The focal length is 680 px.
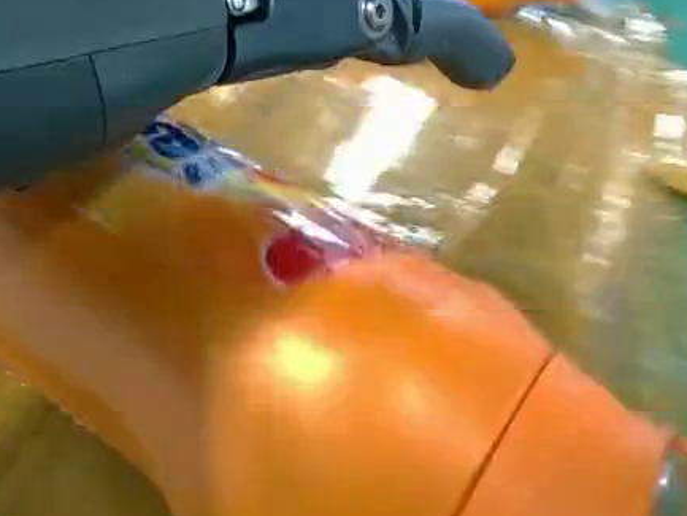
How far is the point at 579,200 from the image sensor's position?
200 millimetres

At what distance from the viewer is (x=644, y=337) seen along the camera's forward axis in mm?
164

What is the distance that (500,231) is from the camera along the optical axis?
0.186 metres

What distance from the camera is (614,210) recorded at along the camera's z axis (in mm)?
198

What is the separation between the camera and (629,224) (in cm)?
19.4

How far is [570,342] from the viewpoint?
0.528 feet
